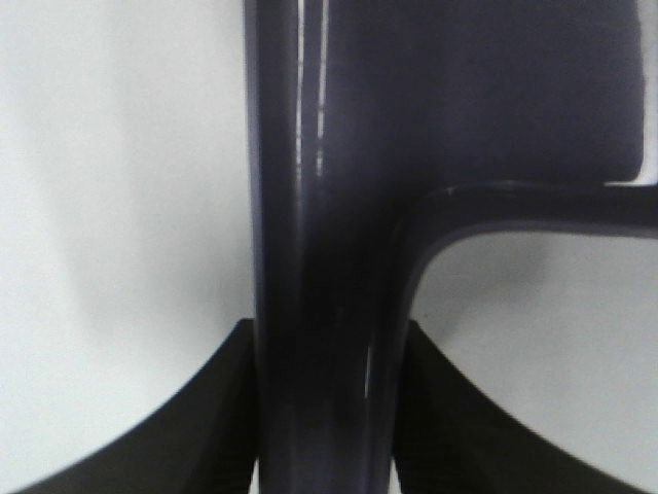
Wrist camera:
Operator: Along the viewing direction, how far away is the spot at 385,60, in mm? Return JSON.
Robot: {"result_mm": 106}
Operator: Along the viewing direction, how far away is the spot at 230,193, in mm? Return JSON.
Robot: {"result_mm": 127}
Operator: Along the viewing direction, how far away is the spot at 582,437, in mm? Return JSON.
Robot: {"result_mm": 139}
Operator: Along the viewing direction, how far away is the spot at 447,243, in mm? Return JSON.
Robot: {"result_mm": 122}
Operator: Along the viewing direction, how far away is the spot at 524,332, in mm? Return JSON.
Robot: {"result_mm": 130}
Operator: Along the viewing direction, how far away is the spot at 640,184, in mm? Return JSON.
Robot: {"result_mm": 114}
